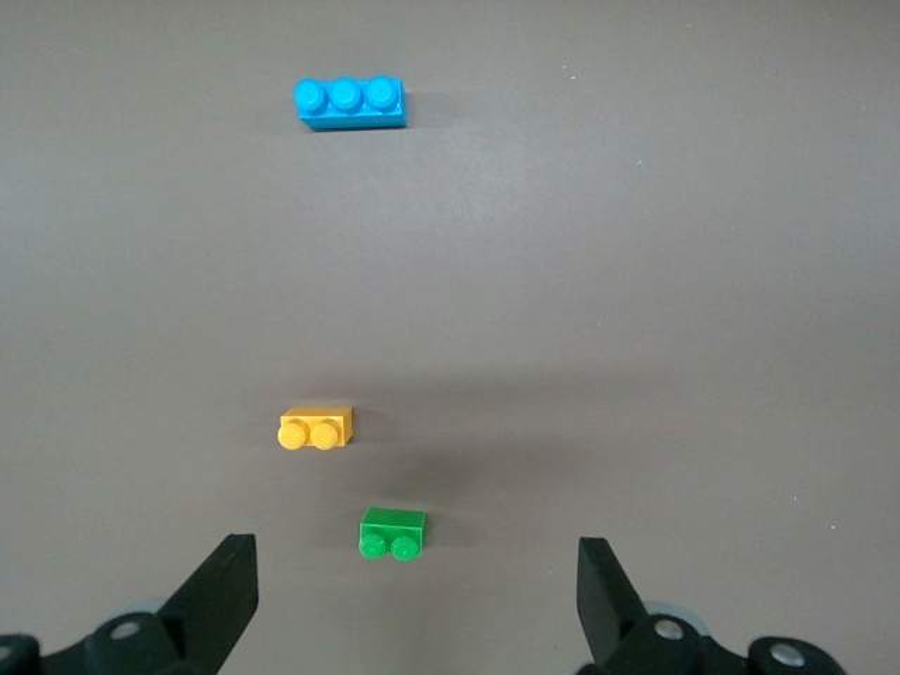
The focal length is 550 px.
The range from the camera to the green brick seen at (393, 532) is 54 centimeters.
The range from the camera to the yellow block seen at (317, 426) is 52 centimeters.
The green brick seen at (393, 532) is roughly 6 centimeters across.
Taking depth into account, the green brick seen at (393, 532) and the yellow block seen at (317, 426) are 13 centimeters apart.
